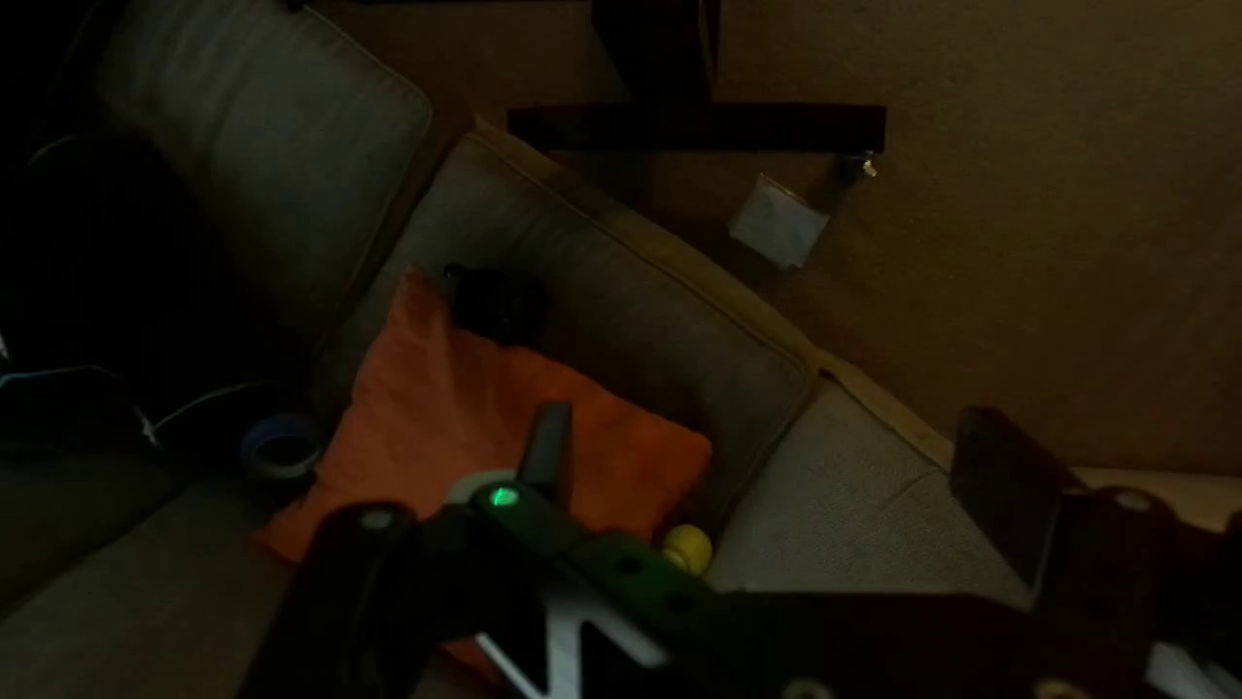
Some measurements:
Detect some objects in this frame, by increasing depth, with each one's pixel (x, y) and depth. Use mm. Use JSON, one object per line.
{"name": "orange pillow", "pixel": [437, 404], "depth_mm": 759}
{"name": "black bag", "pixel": [112, 272], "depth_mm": 836}
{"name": "small black object", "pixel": [502, 307], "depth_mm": 854}
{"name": "blue tape roll", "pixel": [298, 431], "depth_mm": 857}
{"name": "grey couch", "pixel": [326, 174], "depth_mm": 916}
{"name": "white paper", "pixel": [772, 221], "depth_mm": 1266}

